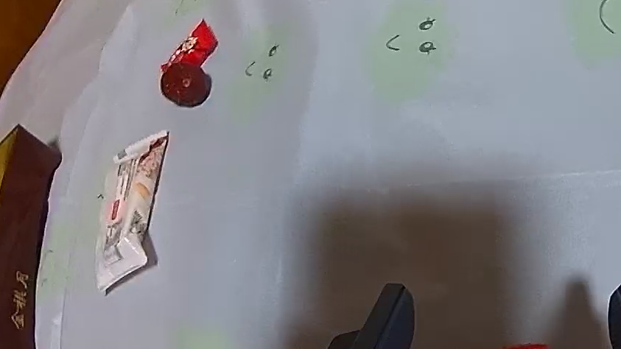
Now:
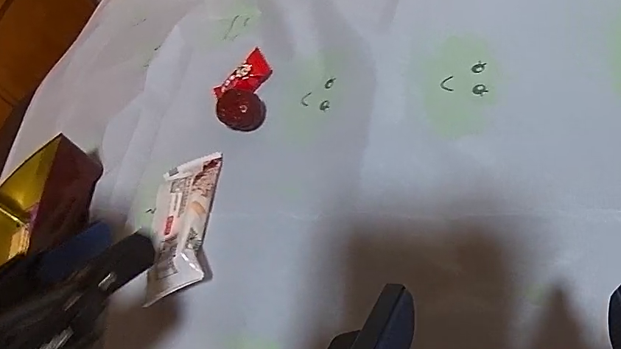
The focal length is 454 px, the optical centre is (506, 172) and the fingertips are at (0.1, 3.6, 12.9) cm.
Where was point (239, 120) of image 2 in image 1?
[183, 95]
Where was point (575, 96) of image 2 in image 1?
[533, 52]
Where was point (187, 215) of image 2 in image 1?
[131, 198]
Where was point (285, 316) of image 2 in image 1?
[229, 302]
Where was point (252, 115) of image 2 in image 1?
[195, 89]
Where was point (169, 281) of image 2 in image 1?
[115, 268]
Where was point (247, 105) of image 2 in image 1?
[191, 79]
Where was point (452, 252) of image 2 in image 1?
[398, 226]
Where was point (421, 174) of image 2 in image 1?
[364, 140]
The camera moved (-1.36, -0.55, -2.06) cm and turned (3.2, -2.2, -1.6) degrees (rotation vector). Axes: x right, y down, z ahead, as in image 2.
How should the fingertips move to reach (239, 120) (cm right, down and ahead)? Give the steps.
Match in image 1: (183, 95)
Lens distortion: too large to triangulate
Depth by eye: about 23.8 cm
Right of the camera: about -16.1 cm
Down from the camera: about -3.1 cm
Offset = (right, down, depth) - fingertips = (-16.1, -3.1, 23.8) - (0.1, 3.6, 12.9) = (-16.2, -6.7, 10.9) cm
Between the fingers? no
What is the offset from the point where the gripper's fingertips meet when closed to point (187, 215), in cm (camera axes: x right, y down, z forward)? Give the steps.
Match in image 1: (131, 198)
Lens distortion: too large to triangulate
Depth by eye: about 20.9 cm
Right of the camera: about -18.0 cm
Down from the camera: about 2.4 cm
Offset = (right, down, depth) - fingertips = (-18.0, 2.4, 20.9) - (0.1, 3.6, 12.9) = (-18.1, -1.2, 8.0) cm
Between the fingers? no
